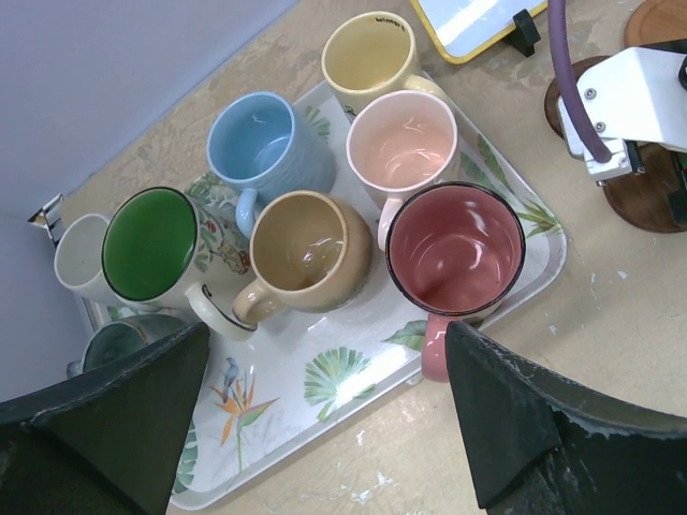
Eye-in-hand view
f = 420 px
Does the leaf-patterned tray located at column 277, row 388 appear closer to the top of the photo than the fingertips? no
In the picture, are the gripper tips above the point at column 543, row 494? yes
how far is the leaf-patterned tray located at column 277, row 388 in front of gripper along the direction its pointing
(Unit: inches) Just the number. 4
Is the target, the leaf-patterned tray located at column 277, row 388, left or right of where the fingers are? left
